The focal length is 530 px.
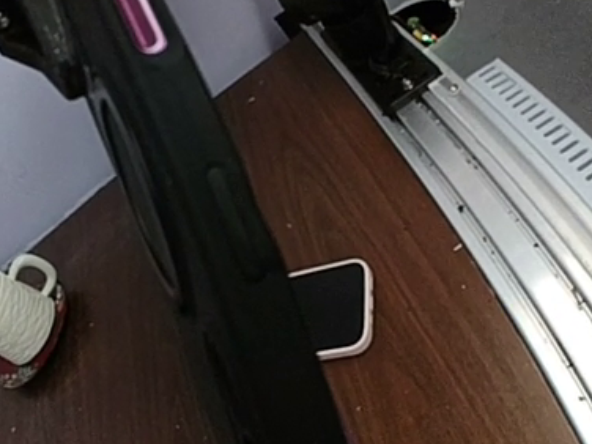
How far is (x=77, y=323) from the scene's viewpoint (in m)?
0.59

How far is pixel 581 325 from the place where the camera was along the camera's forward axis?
297 mm

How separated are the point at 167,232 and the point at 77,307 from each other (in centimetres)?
58.6

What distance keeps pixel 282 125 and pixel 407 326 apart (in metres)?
0.30

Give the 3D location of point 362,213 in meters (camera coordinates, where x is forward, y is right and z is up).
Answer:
(0.448, 0.057, 0.007)

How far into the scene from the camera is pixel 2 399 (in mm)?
596

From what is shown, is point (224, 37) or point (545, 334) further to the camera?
point (224, 37)

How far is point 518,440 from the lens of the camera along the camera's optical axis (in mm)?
280

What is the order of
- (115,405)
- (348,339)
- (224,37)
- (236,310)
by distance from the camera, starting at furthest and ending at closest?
1. (224,37)
2. (115,405)
3. (348,339)
4. (236,310)

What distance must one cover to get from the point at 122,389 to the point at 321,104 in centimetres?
36.1

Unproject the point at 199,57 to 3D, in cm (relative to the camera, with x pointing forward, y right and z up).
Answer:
(72.1, -13.4, 23.5)

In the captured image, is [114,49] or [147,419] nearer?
[114,49]

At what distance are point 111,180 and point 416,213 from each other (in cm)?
49.4

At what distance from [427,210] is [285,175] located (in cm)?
16.8

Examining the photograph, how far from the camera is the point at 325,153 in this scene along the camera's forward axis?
20.35 inches

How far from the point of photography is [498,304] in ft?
1.10

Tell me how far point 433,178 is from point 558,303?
0.500 feet

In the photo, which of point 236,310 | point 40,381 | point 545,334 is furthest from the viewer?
point 40,381

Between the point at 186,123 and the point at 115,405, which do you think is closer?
the point at 186,123

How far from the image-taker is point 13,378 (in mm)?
579

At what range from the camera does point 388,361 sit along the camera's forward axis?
357 millimetres

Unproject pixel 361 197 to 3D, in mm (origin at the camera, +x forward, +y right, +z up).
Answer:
(459, 57, 21)

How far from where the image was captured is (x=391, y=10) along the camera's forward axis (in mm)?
590
